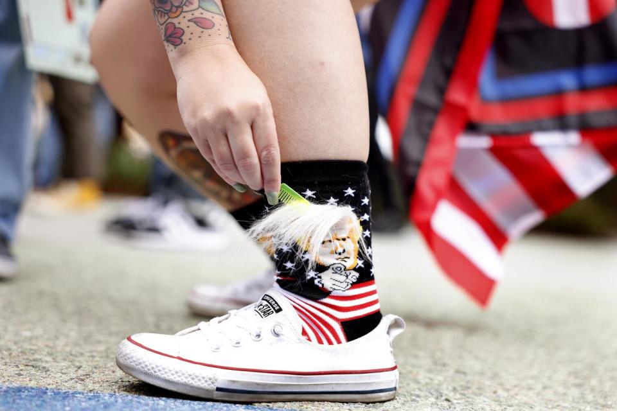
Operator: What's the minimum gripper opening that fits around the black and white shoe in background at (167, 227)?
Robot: To fit around the black and white shoe in background at (167, 227), the fingers should spread 11.4 centimeters.
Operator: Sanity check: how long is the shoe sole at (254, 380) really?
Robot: Tip to tip, the shoe sole at (254, 380) measures about 25.7 centimeters.
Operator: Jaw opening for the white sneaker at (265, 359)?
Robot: The span of the white sneaker at (265, 359) from edge to edge is 10.3 centimeters.
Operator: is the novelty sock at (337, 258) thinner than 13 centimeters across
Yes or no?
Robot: yes
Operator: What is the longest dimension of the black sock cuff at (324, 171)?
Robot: At its longest, the black sock cuff at (324, 171) measures roughly 8.1 centimeters.
